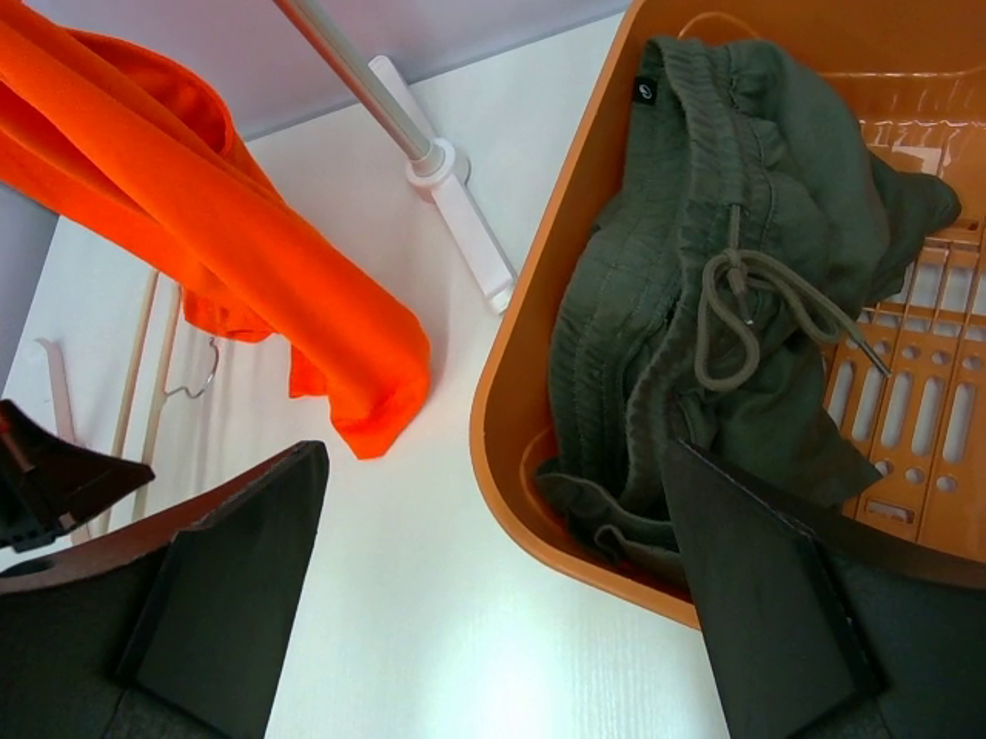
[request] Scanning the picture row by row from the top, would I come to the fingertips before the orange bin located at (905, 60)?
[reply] No.
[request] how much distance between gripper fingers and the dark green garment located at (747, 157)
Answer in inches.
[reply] 9.5 in.
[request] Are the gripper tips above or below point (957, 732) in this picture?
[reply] Above.
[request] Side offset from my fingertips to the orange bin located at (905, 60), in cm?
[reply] Right: 26.3 cm.
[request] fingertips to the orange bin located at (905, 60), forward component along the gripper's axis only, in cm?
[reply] 31.9 cm.
